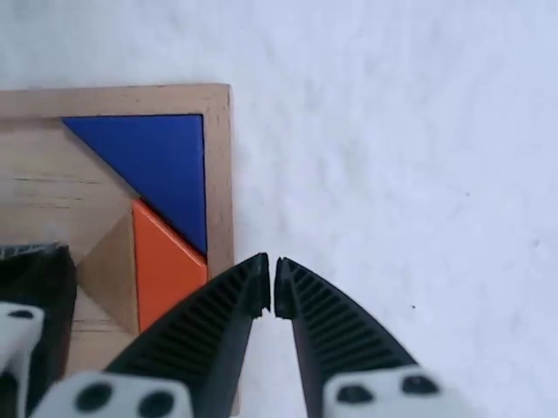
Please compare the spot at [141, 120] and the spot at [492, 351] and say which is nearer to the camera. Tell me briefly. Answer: Going with the spot at [141, 120].
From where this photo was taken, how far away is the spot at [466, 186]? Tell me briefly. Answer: Looks like 14.6 centimetres.
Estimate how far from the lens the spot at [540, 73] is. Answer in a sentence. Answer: The depth is 14.1 centimetres.
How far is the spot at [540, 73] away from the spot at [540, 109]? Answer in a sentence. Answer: I'd say 1.3 centimetres.
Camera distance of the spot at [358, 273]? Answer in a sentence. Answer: I'd estimate 15.0 centimetres.
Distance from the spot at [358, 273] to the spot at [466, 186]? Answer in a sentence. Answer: They're about 5.1 centimetres apart.
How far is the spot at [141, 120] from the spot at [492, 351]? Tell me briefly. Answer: Approximately 15.7 centimetres.
